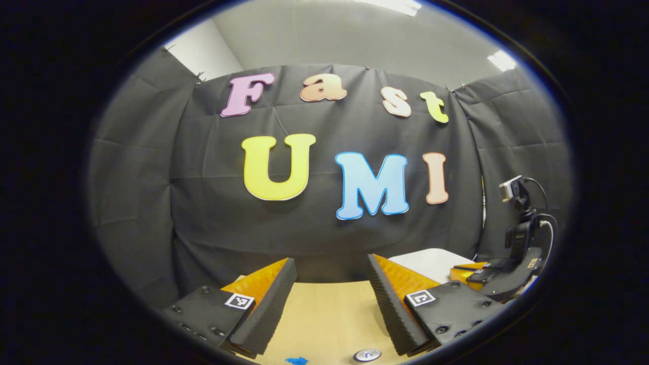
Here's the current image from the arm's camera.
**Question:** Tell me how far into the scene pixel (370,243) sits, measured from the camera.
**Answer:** 73 cm.

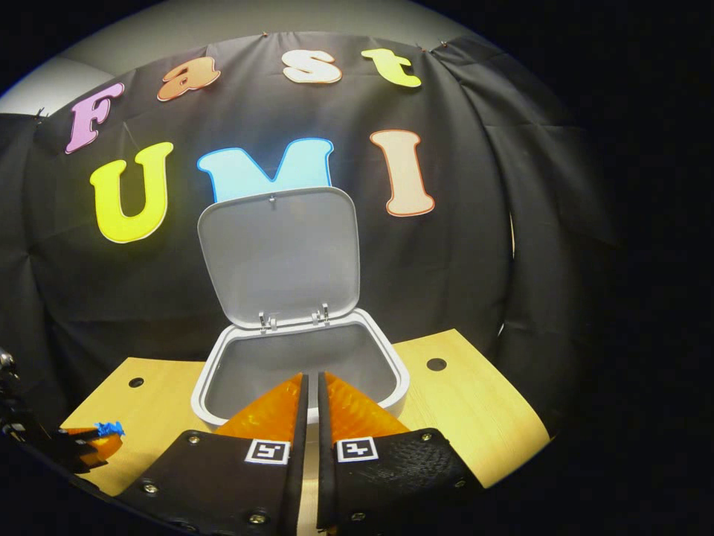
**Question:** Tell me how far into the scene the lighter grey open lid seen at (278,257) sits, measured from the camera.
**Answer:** 29 cm.

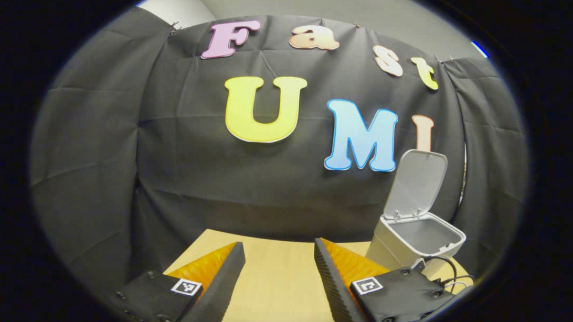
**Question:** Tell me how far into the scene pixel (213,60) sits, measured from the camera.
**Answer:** 63 cm.

